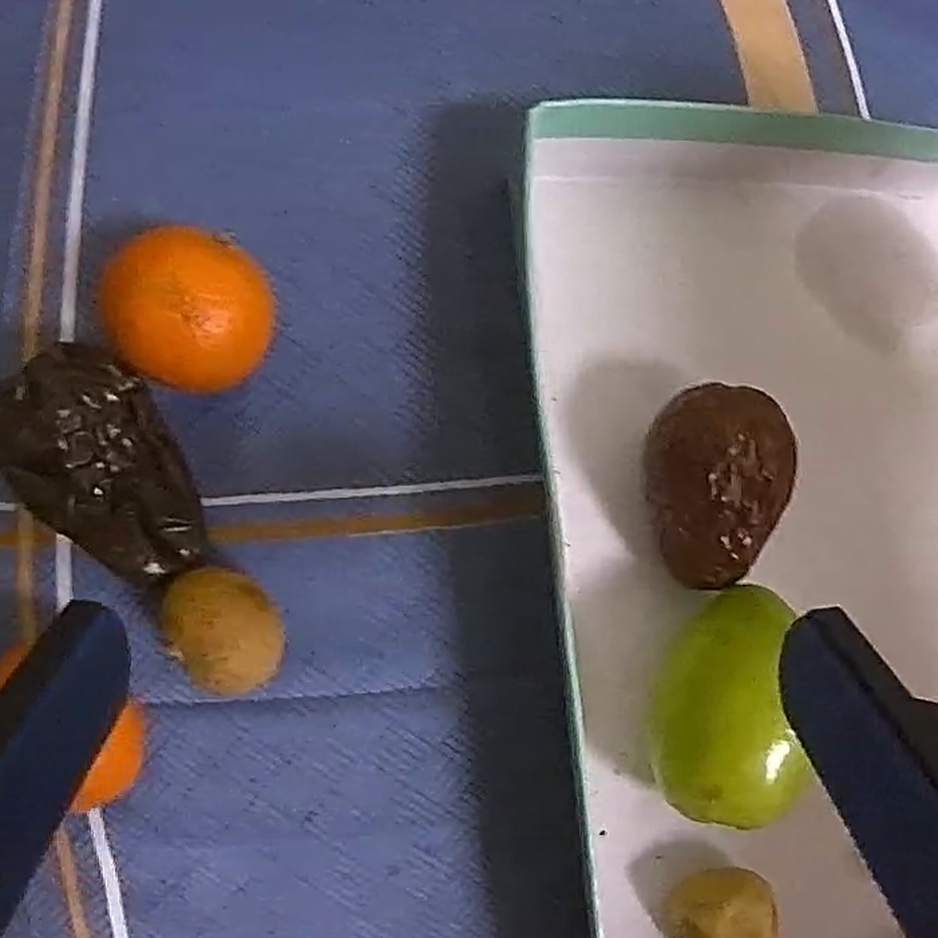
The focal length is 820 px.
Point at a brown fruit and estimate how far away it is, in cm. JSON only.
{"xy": [719, 454], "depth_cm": 16.2}
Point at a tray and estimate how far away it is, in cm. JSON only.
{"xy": [905, 284], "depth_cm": 21.6}
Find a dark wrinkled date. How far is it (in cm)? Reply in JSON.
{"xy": [80, 442], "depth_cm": 14.9}
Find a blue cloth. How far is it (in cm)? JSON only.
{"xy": [266, 0], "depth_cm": 21.6}
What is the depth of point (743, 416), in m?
0.165
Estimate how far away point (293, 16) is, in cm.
21.4
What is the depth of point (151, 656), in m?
0.163
